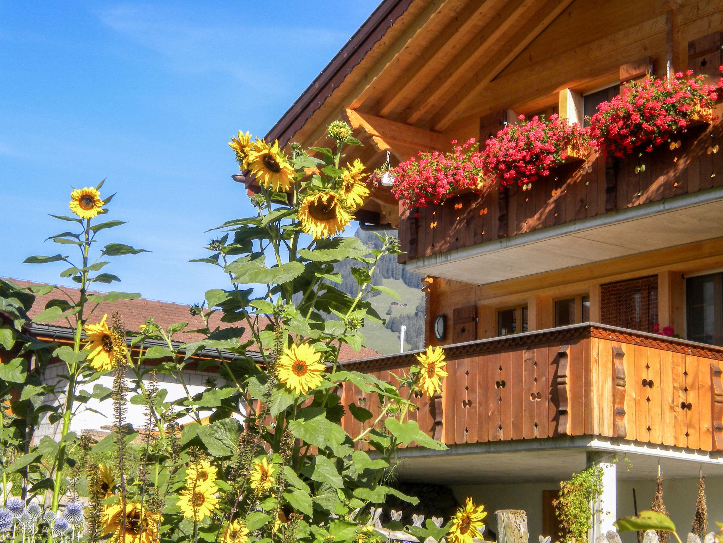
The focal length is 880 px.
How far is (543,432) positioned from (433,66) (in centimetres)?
644

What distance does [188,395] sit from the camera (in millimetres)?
4062

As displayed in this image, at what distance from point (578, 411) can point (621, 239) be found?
10.8 feet

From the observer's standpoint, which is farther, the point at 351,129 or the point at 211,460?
the point at 351,129

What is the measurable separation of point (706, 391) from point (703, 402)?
123mm

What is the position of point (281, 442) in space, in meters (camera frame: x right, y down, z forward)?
(-0.30, 0.64, 3.28)

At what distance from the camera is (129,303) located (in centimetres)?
2327

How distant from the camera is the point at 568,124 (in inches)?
435

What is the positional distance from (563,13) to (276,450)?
1045 cm

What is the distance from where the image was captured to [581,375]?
9.05 meters

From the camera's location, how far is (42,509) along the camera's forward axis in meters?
4.39

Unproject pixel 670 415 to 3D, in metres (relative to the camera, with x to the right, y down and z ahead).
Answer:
(3.32, 1.55, 9.47)

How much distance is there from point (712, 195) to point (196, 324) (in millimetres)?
16513

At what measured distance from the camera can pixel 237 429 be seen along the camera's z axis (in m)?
4.03

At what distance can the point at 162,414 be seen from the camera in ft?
12.2

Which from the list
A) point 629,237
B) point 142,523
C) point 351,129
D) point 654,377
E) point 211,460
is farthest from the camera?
point 629,237

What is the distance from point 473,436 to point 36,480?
6265 millimetres

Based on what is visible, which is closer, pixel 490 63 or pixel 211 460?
pixel 211 460

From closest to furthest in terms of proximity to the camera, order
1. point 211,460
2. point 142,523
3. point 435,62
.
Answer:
point 142,523, point 211,460, point 435,62

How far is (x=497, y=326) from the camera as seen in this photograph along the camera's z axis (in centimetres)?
1440

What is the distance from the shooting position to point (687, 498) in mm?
11766

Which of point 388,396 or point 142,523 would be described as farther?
point 388,396

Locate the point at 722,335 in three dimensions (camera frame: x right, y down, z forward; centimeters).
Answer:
(453, 80, 1105)
